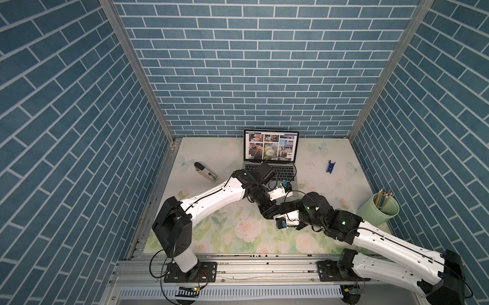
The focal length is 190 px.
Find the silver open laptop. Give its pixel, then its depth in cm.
(278, 148), 104.9 cm
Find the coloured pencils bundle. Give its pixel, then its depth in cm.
(383, 196), 78.2 cm
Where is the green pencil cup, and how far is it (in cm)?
(370, 213), 78.0 cm
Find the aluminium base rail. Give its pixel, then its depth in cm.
(233, 270), 77.0 cm
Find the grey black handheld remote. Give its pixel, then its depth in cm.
(199, 168), 102.0 cm
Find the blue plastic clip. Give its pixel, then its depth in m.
(331, 165), 1.081 m
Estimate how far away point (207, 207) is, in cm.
47.9
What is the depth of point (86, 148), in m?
0.63
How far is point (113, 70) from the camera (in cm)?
75.5
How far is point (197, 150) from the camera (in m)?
1.18
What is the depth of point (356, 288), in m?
0.71
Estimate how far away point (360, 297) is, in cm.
70.5
